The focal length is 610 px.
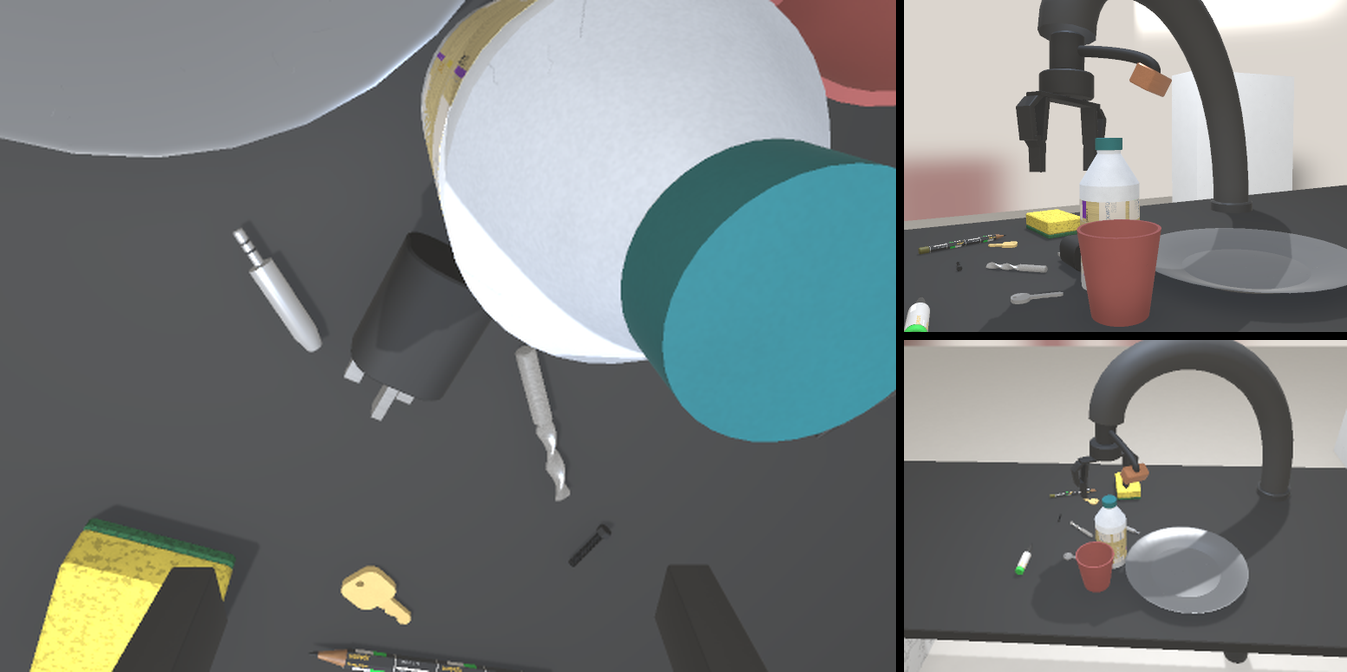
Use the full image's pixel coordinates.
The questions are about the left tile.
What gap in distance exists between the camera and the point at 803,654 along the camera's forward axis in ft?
1.159

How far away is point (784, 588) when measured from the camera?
32.5 centimetres

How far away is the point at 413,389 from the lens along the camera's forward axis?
209mm

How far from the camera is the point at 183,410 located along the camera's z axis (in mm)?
248

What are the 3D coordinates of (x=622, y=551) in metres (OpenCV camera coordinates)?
(0.088, 0.108, 0.303)

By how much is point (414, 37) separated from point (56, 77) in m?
0.102

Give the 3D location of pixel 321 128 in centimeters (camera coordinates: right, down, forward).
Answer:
(-4.1, -6.8, 20.4)

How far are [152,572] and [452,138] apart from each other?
241mm

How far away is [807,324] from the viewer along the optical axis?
0.197 ft

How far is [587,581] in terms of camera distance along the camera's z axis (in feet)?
1.020

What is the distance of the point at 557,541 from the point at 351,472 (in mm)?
108

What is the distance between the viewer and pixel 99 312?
0.744 feet

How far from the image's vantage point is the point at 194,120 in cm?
18.2

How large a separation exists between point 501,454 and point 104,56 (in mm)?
202
